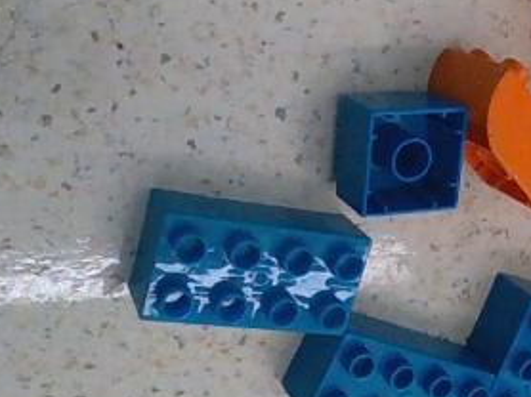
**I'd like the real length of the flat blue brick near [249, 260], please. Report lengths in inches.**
2.5

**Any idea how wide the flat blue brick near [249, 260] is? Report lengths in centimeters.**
3.4

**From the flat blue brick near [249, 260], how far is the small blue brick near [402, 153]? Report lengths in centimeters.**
5.5

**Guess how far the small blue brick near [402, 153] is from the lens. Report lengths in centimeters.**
22.0

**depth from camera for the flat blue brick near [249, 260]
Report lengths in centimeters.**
20.5

